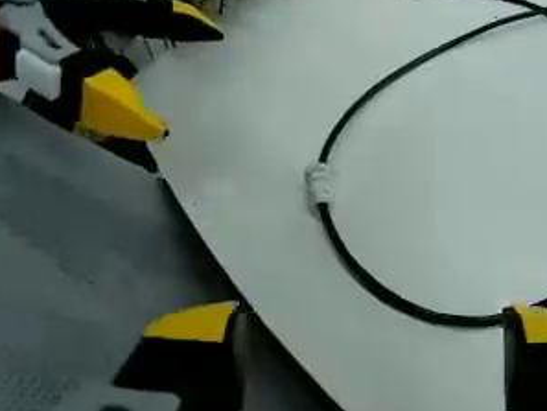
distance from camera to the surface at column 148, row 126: 0.18 m
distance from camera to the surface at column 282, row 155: 0.33 m
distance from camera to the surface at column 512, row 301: 0.19 m
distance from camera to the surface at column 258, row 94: 0.39 m
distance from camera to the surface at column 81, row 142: 0.33 m
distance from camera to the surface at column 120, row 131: 0.18 m
